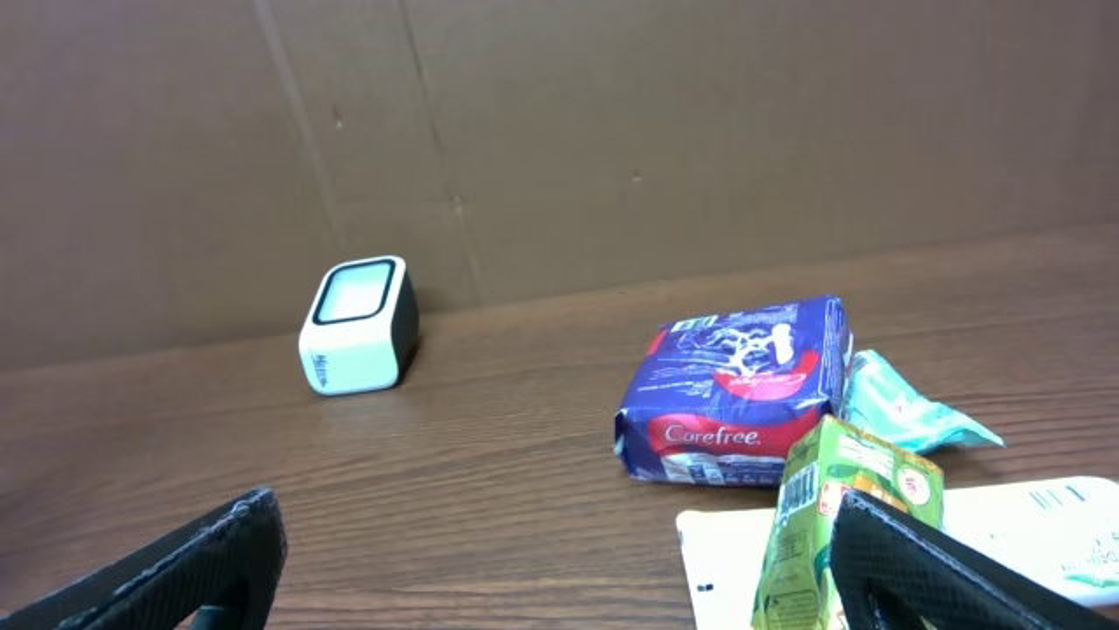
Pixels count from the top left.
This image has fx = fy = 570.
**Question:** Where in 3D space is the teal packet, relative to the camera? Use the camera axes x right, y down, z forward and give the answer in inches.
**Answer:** [8.1, 2.4, 12.8]

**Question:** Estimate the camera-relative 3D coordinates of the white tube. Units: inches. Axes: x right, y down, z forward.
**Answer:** [8.1, 3.5, 9.2]

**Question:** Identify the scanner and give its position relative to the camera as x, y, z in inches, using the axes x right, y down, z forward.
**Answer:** [-6.9, 0.4, 20.0]

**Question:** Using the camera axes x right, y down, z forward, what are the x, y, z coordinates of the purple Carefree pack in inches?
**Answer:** [3.8, 2.1, 11.9]

